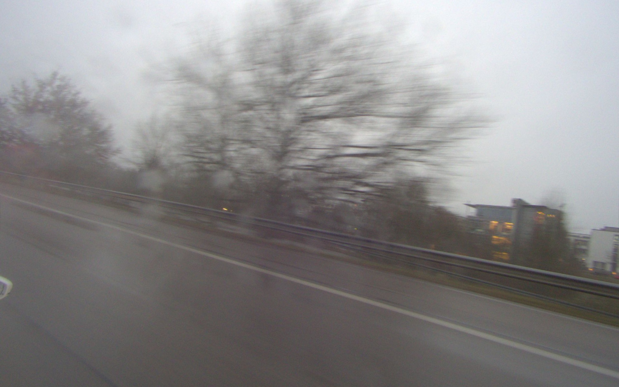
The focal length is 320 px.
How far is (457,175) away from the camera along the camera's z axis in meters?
14.9

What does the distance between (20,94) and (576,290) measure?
4654 cm

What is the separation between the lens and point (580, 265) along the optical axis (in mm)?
26975

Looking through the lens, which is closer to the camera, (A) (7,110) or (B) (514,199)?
(A) (7,110)

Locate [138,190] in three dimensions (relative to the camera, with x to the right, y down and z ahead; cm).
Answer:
(-1433, -94, 2646)

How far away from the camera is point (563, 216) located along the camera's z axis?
2609 cm

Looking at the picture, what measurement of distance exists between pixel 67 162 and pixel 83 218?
28364 millimetres

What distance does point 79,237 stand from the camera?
24.4ft

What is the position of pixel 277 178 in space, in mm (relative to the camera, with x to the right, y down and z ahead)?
(-1653, -1138, 15671)

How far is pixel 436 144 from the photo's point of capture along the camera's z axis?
1518 centimetres

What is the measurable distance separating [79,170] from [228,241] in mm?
28793

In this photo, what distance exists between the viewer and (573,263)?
25965 mm

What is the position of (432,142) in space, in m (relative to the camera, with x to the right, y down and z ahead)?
(4.85, -2.27, 12.64)

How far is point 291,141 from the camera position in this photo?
50.4 feet

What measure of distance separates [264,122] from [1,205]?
38.9 ft

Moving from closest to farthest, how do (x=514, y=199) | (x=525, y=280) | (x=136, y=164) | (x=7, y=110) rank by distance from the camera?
1. (x=525, y=280)
2. (x=136, y=164)
3. (x=7, y=110)
4. (x=514, y=199)

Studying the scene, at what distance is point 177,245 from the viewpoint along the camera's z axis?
26.9 feet

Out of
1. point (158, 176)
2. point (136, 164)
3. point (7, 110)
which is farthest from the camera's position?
point (7, 110)

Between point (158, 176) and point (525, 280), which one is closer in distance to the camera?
point (525, 280)

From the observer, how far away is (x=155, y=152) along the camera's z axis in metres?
26.8

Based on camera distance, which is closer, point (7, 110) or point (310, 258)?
point (310, 258)

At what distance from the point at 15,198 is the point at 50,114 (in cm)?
1814

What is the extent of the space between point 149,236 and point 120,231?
0.88m
